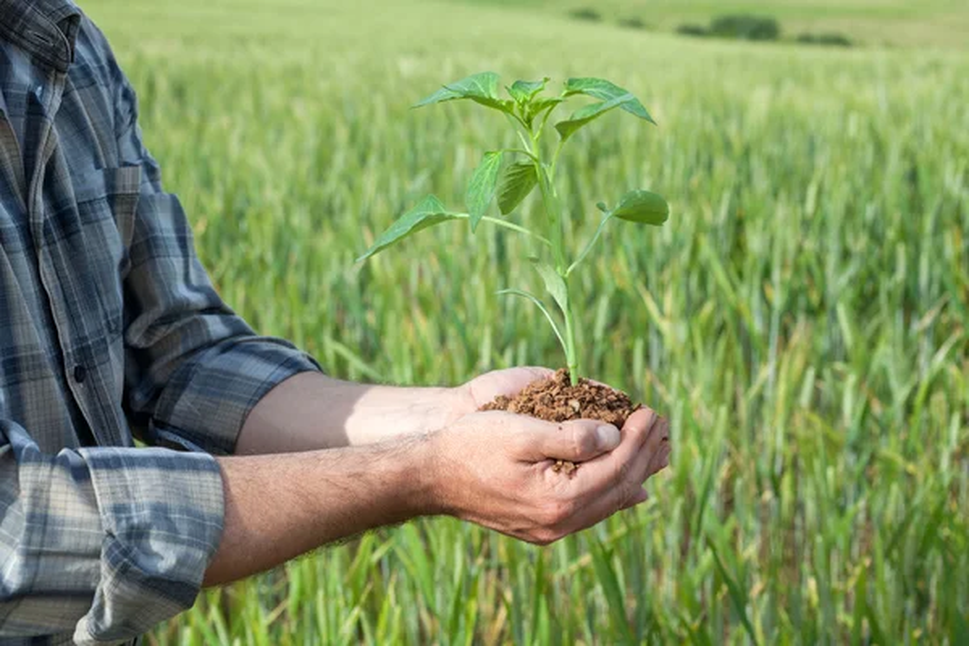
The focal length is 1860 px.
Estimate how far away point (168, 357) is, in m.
1.543
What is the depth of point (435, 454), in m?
1.305
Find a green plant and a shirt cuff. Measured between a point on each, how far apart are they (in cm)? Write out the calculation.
Green plant: pixel (528, 178), depth ~ 134.9 cm
Shirt cuff: pixel (223, 391), depth ~ 152.5 cm
Offset in the image plane ~ 29.3 cm
Depth offset = 152.5 - 134.9 = 17.6 cm
Distance = sqrt(offset in the image plane**2 + depth offset**2) = sqrt(29.3**2 + 17.6**2) = 34.2 cm
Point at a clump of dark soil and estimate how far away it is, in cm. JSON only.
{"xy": [567, 404], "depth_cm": 131.7}
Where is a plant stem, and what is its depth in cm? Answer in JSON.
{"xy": [559, 251], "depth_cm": 131.9}
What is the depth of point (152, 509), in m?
1.203
